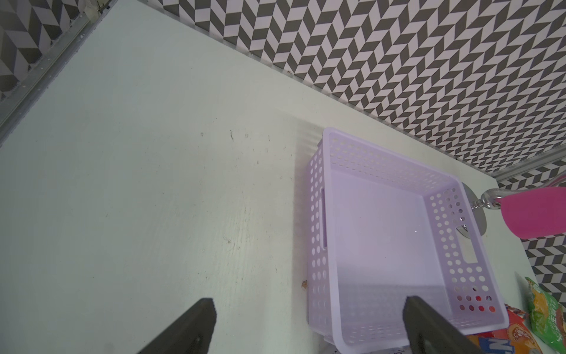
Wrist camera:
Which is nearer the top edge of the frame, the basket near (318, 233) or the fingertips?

the basket near (318, 233)

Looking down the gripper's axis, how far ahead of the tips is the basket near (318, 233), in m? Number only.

0.147

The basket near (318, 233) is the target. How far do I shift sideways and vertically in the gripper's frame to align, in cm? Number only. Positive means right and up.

2.8, -8.0

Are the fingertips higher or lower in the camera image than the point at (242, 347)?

higher

